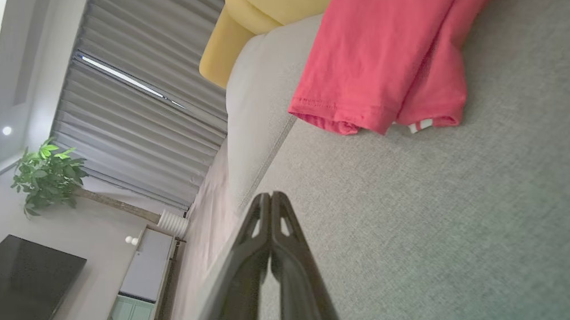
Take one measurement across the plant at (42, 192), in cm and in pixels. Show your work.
Real span ≈ 70.2 cm
Edges: (35, 215), (57, 153)
Span in pixels = √((57 − 35)² + (215 − 153)²) = 66 px
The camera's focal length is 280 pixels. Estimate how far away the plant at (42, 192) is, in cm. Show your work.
Distance = focal length × real span / span in pixels = 280 × 70.2 / 66 = 297.8 cm
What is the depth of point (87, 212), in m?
3.247
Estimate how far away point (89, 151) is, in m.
3.725
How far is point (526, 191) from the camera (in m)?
0.120
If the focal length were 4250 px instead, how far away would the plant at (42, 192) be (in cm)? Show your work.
Distance = focal length × real span / span in pixels = 4250 × 70.2 / 66 = 4520.5 cm
